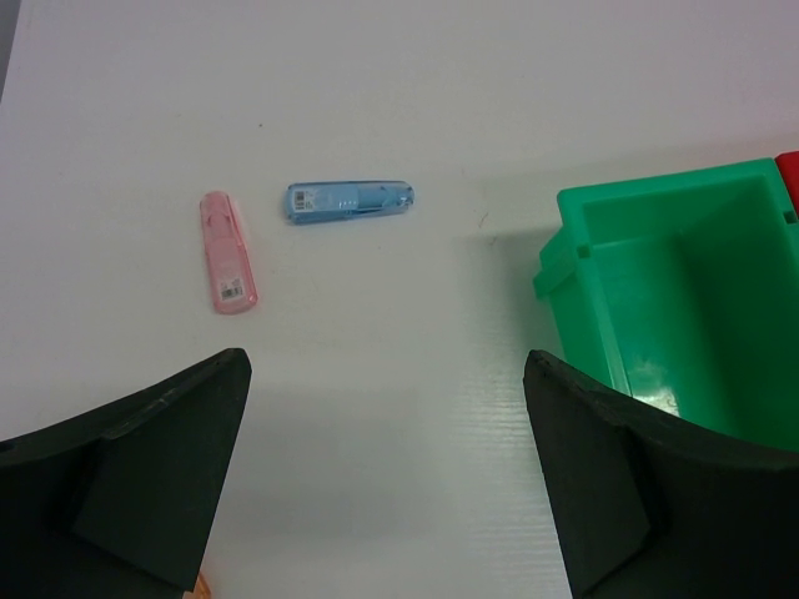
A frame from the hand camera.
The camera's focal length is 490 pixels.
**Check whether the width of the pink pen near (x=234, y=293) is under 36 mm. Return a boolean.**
true

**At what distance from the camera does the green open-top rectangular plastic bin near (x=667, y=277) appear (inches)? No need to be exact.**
~12 in

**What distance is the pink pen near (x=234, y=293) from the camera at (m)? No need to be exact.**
~0.30 m

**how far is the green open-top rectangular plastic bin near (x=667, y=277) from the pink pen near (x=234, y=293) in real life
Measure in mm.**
~278 mm

